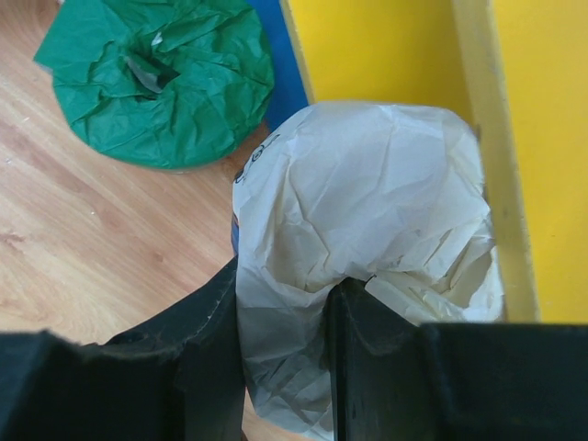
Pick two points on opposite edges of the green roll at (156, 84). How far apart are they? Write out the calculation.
True span ≈ 11.4 cm
Edges: (53, 84), (273, 84)
Span in the image = 273 - 53 = 220 px
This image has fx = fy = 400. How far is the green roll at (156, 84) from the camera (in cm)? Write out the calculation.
Depth = focal length · true span / span in the image = 400 · 11.4 / 220 = 20.7 cm
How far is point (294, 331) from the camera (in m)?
0.12
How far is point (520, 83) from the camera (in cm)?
9.4
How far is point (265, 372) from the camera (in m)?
0.12
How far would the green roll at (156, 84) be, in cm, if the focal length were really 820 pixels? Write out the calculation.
Depth = focal length · true span / span in the image = 820 · 11.4 / 220 = 42.5 cm
